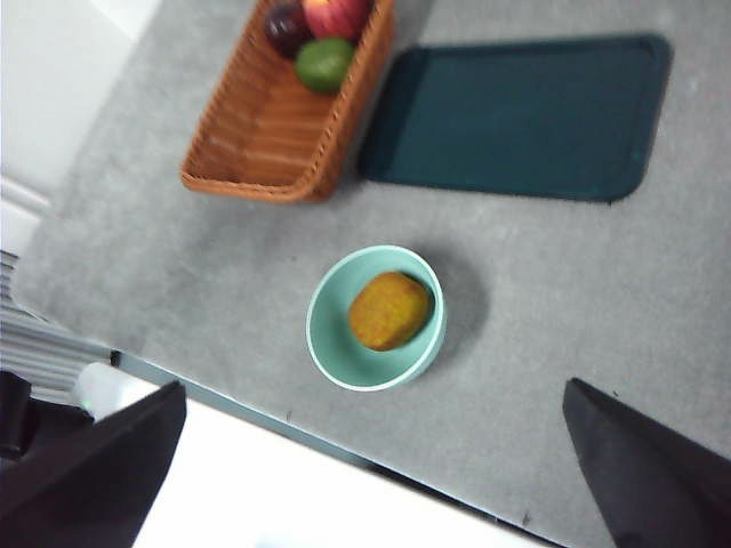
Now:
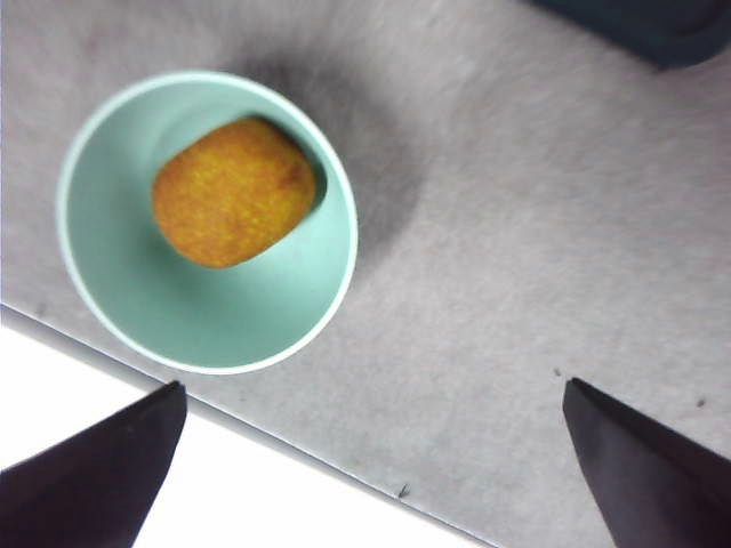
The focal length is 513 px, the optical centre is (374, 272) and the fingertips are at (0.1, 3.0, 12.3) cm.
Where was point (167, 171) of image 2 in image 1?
[356, 300]
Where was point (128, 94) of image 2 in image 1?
[346, 259]
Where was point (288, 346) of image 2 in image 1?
[397, 376]
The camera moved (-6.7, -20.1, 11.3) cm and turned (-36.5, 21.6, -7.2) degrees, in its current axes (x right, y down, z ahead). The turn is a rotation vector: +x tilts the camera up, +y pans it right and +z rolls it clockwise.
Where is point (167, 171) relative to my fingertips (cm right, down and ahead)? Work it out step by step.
Same point in image 1: (356, 300)
Lens distortion: small
With the camera's turn undone = (356, 300) rotated by (36.5, -21.6, 7.2) degrees = (137, -107)
Shift in y = -107 - 171 = -278 px
Pixels from centre = -107 - 272 = -379 px
Depth = (focal length · move down - pixels from centre · move ahead) / shift = (513 · (-20.1) - (-379) · 11.3) / (-278) = (-10311.3 - (-4282.7)) / (-278) = -6028.6 / (-278) = 21.7 cm
Right of the camera = (x - centre x) · depth / focal length = (167 - 374) · 21.7 / 513 = -8.8 cm
Down from the camera = (y - centre y) · depth / focal length = (171 - 272) · 21.7 / 513 = -4.3 cm
From the fingertips = (right, down, depth) - fingertips = (-8.8, -4.3, 21.7) - (0.1, 3.0, 12.3) = (-8.9, -7.3, 9.4) cm
Would closing now pinch that exact spot? no
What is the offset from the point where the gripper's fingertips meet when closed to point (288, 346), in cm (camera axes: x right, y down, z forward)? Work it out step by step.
Same point in image 1: (397, 376)
Lens distortion: small
With the camera's turn undone = (397, 376) rotated by (36.5, -21.6, 7.2) degrees = (191, 12)
Shift in y = 12 - 346 = -334 px
Pixels from centre = 12 - 272 = -260 px
Depth = (focal length · move down - pixels from centre · move ahead) / shift = (513 · (-20.1) - (-260) · 11.3) / (-334) = (-10311.3 - (-2938)) / (-334) = -7373.3 / (-334) = 22.1 cm
Right of the camera = (x - centre x) · depth / focal length = (288 - 374) · 22.1 / 513 = -3.7 cm
Down from the camera = (y - centre y) · depth / focal length = (346 - 272) · 22.1 / 513 = 3.2 cm
From the fingertips = (right, down, depth) - fingertips = (-3.7, 3.2, 22.1) - (0.1, 3.0, 12.3) = (-3.8, 0.2, 9.8) cm
Would closing now pinch that exact spot? no
